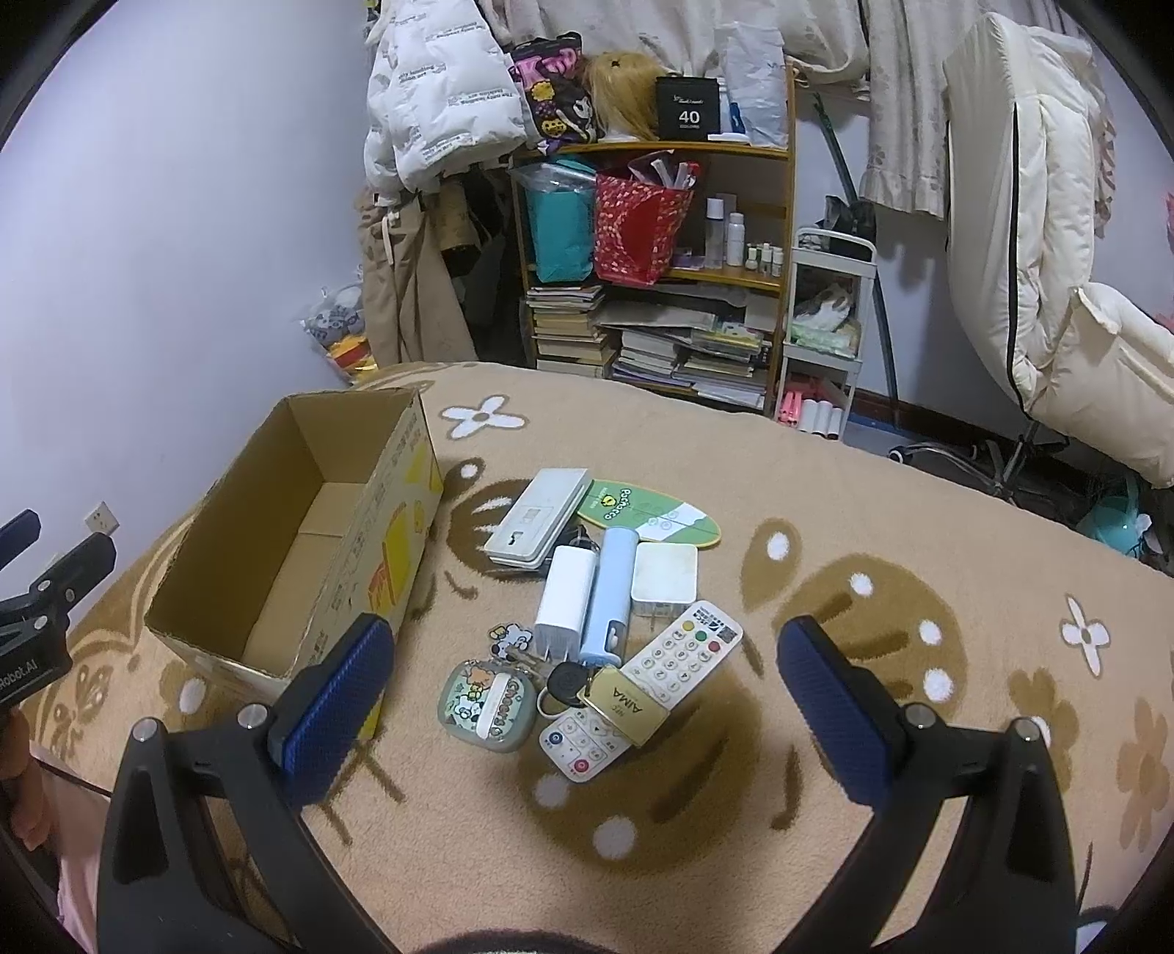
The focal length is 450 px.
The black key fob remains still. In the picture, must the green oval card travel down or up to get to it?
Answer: down
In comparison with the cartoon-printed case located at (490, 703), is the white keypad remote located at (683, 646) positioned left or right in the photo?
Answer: right
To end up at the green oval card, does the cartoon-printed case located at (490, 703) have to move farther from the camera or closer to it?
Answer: farther
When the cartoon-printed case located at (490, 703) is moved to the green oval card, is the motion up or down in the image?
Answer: up
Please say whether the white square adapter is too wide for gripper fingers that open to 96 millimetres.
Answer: no
